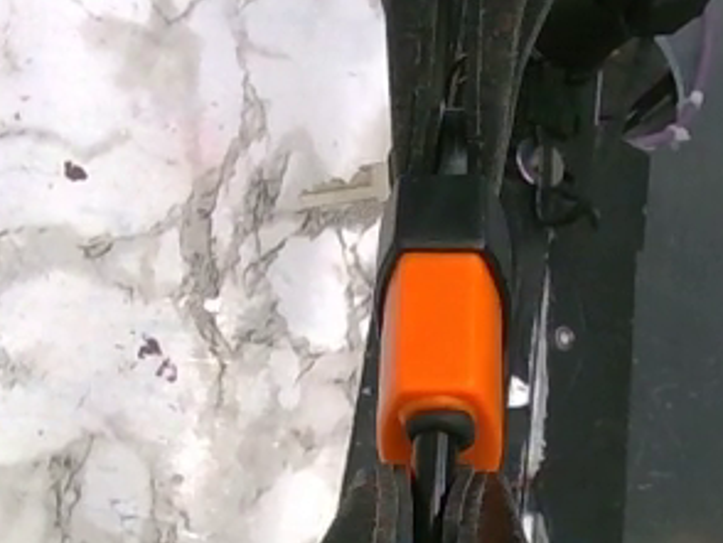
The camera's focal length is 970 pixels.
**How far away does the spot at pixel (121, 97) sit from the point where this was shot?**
About 17.2 inches

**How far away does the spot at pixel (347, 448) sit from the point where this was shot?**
About 16.8 inches

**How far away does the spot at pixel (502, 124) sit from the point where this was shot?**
About 7.0 inches

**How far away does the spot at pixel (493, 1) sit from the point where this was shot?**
About 6.5 inches

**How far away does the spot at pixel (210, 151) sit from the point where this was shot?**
About 17.6 inches

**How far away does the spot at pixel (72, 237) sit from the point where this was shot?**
About 16.0 inches

